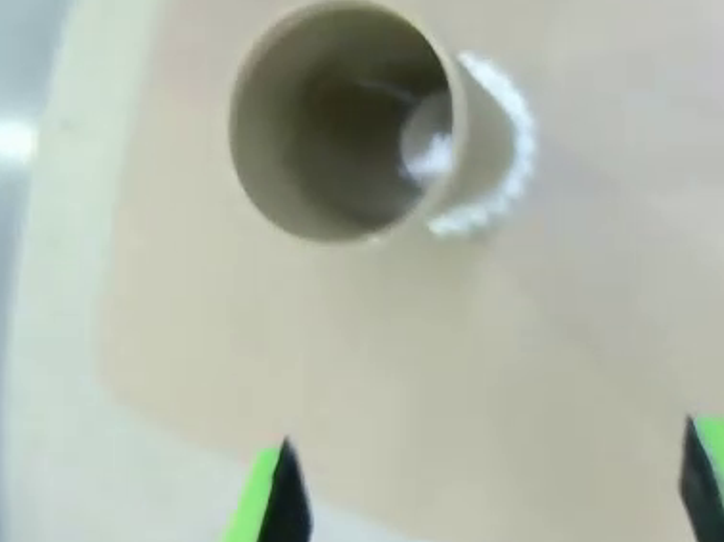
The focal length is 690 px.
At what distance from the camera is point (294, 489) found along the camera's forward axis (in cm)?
13.0

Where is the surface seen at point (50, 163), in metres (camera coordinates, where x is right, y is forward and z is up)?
(-0.794, 1.644, 0.255)

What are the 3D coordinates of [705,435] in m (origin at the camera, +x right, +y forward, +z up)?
(0.064, 0.119, -0.032)

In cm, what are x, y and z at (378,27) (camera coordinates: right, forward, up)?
(0.5, 24.4, 8.8)

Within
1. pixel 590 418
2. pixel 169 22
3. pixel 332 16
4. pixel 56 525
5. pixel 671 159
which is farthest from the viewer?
pixel 56 525

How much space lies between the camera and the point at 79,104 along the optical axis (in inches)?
62.71

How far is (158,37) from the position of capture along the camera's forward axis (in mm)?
438

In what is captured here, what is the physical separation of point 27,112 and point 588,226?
168.5cm

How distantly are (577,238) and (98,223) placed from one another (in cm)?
146.7

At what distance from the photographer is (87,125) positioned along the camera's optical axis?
1.589 m

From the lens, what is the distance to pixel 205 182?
43.2 centimetres

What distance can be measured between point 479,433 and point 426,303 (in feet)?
0.262

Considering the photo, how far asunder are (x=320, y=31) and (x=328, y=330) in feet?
0.686

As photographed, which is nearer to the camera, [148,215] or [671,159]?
[671,159]

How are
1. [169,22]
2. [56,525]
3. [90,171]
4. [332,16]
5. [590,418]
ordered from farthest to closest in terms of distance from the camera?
[56,525] → [90,171] → [169,22] → [590,418] → [332,16]

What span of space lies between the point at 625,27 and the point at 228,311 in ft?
0.941

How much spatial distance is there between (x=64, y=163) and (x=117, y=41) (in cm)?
33.1

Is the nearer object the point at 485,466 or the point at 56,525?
the point at 485,466

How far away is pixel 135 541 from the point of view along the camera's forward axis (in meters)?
1.677

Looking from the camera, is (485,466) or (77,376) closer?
(485,466)

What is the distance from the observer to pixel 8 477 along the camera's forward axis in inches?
73.21

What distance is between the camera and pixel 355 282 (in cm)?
40.1

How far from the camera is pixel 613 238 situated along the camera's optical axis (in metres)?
0.343
